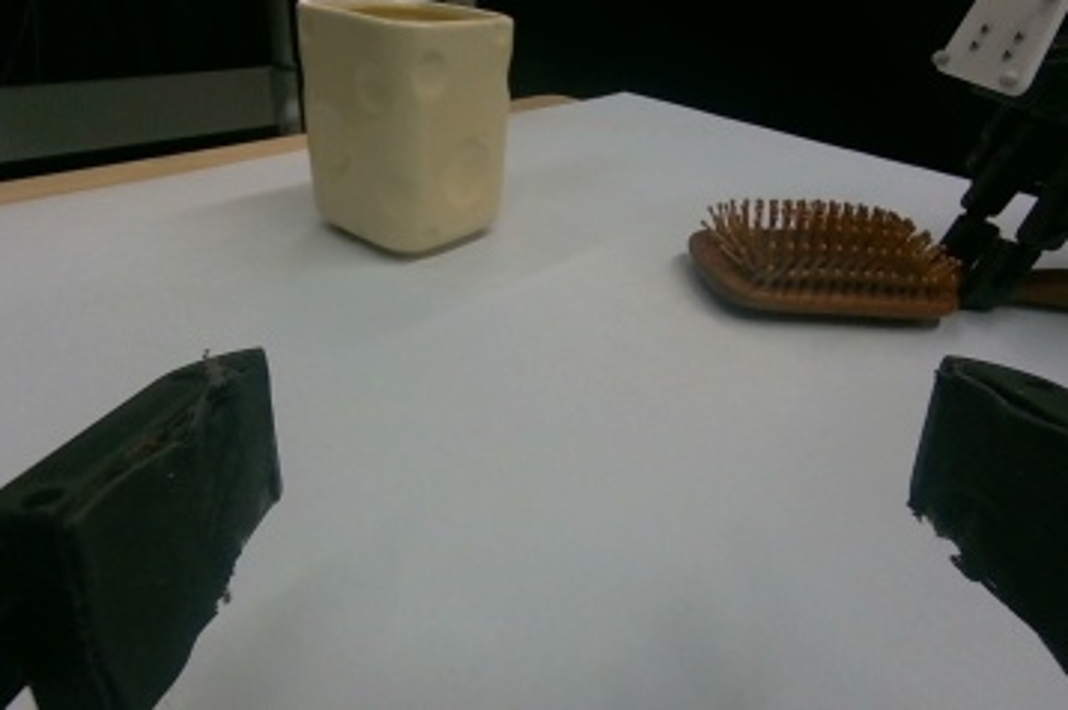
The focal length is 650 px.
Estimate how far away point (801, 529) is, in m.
0.199
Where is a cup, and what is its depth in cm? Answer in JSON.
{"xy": [404, 58], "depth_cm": 27.1}
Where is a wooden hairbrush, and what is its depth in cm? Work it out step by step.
Position in the image: (792, 255)
Edge pixels: (690, 250), (958, 265)
Apparent size = √((958 - 690)² + (265 - 250)²) = 268 px
Physical size ≈ 13.3 cm
Distance = focal length · physical size / apparent size = 650 · 13.3 / 268 = 32.3 cm
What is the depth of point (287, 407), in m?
0.223
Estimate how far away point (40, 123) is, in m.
1.403
